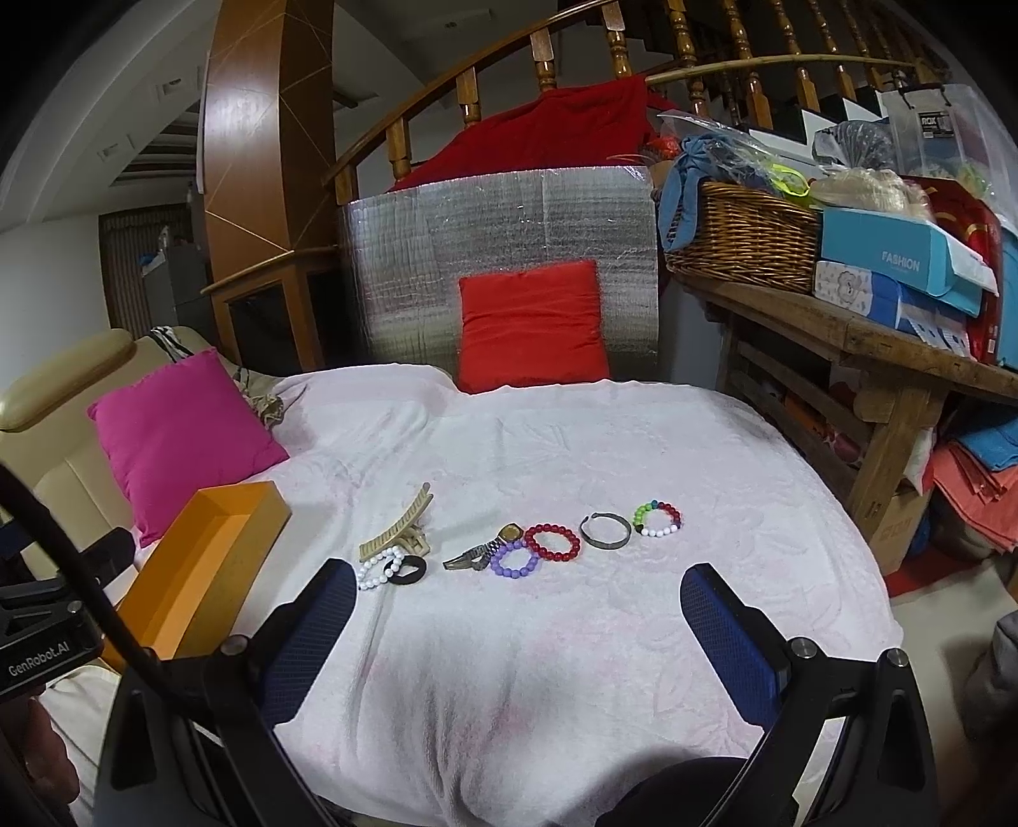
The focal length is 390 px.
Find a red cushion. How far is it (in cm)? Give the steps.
Position in the image: (530, 325)
Opposite edges: (461, 334), (601, 320)
Size in pixels = sqrt((601 - 461)^2 + (334 - 320)^2) = 141 px
Physical size: about 39.9 cm
Distance = focal length * physical size / size in pixels = 390 * 39.9 / 141 = 110.4 cm
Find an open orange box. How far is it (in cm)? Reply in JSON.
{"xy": [210, 548], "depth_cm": 47.0}
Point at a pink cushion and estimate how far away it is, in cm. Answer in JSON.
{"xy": [185, 427], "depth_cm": 58.2}
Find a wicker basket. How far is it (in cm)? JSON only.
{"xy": [744, 236], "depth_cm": 60.8}
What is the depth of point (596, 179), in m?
0.916
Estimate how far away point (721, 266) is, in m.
0.677
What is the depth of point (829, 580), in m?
0.321
